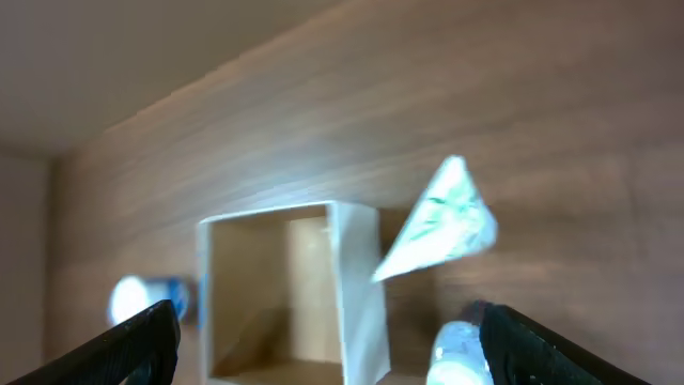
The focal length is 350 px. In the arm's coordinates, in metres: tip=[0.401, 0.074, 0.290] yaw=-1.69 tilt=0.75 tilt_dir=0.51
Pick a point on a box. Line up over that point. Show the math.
Box: pixel (293, 320)
Spot straight below the gripper: (478, 266)
Gap right in the image ~ -0.231 m
Gap up in the image ~ -0.078 m
Image right, in the arm's axes = (cos(yaw), sin(yaw)) = (cos(-1.69), sin(-1.69)) = (-0.119, -0.993)
Image up, in the arm's axes = (-sin(yaw), cos(yaw)) = (0.993, -0.119)
Move = gap right * image right + gap up * image up = -0.231 * (-0.119, -0.993) + (-0.078) * (0.993, -0.119) = (-0.050, 0.239) m
Target = tip + move = (0.401, 0.074) + (-0.050, 0.239) = (0.351, 0.313) m
Length of the move = sqrt((-0.050)**2 + 0.239**2) = 0.244 m
Lined up before moving (within 0.02 m)? 0.244 >= 0.02, so no
